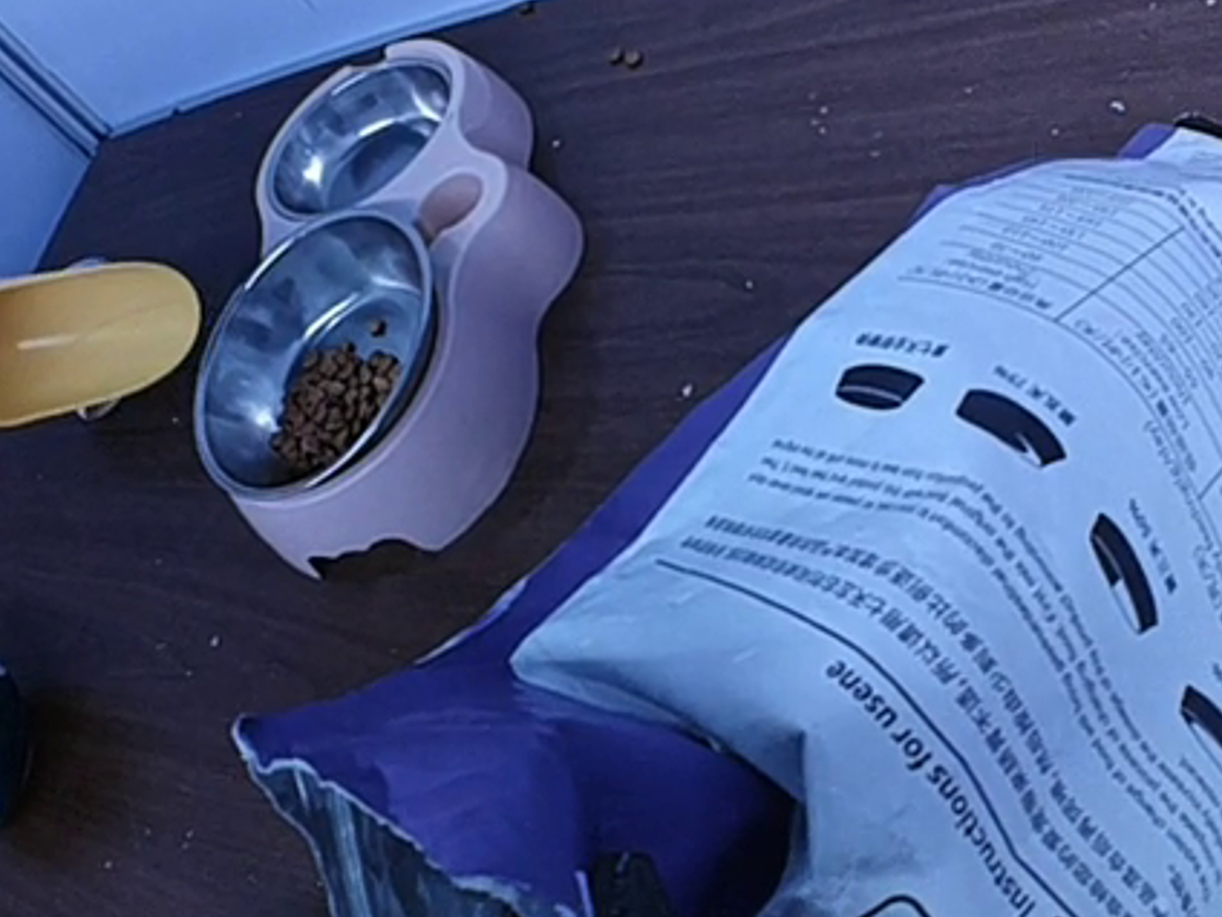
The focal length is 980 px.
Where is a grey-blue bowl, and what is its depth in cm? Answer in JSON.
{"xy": [350, 278], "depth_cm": 45.5}
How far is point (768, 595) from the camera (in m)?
0.124
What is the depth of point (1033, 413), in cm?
14.2
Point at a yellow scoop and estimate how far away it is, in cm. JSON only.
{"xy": [61, 341], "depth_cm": 37.2}
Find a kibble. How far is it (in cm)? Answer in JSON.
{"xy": [338, 393], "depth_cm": 42.7}
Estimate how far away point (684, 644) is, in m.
0.119
